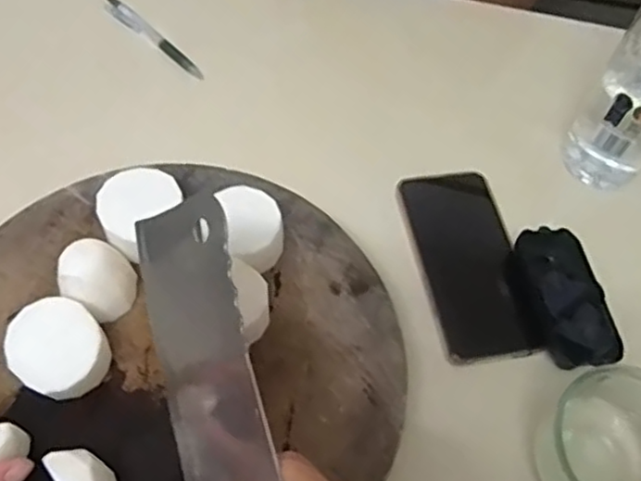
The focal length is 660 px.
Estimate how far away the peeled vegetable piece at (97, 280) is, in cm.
42.4
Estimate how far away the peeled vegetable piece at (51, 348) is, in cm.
40.4
